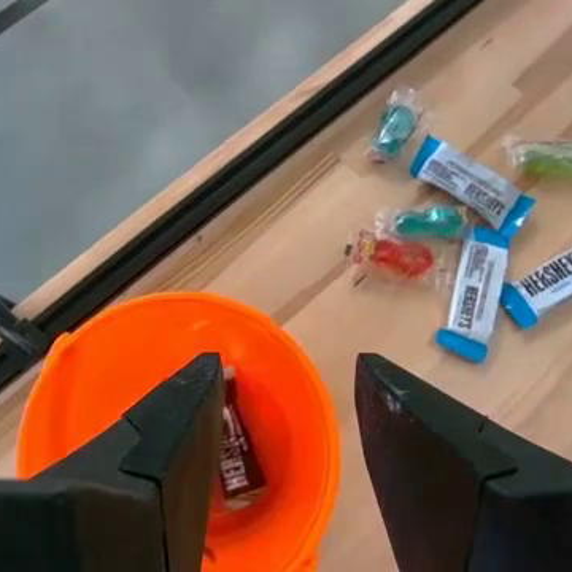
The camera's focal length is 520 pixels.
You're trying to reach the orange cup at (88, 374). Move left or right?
Left for the orange cup at (88, 374).

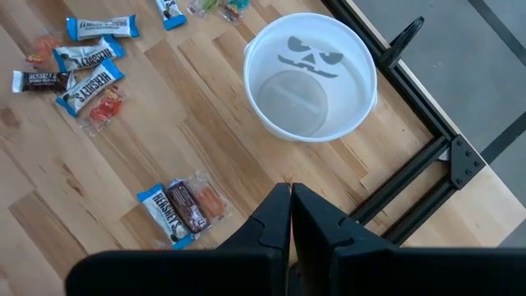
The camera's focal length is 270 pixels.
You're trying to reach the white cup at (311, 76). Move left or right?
Right for the white cup at (311, 76).

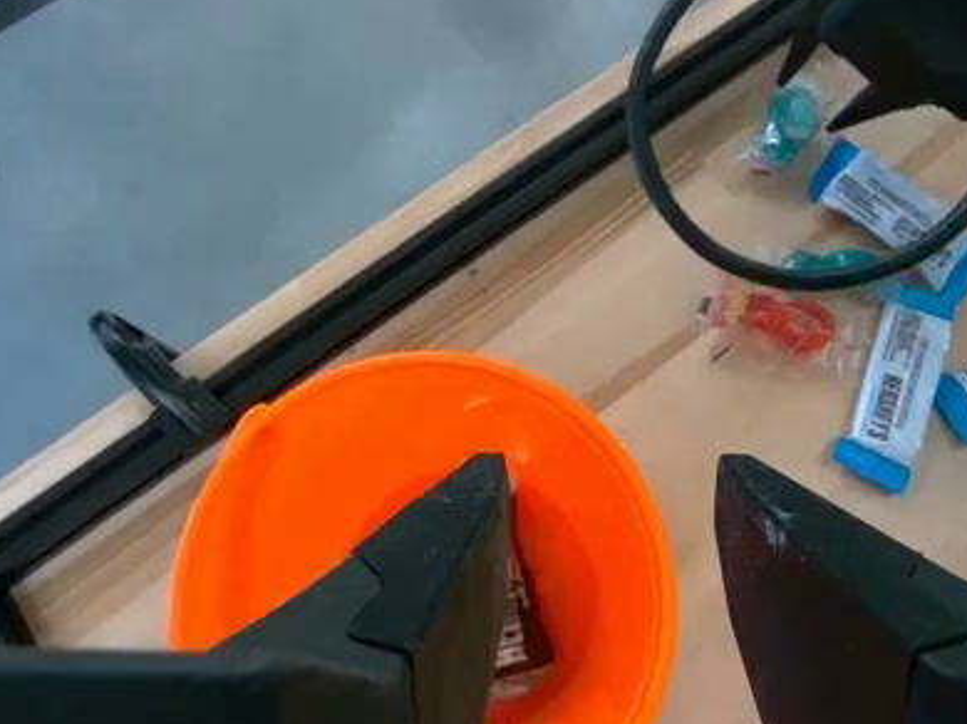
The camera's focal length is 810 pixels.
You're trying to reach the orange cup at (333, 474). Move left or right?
Left for the orange cup at (333, 474).

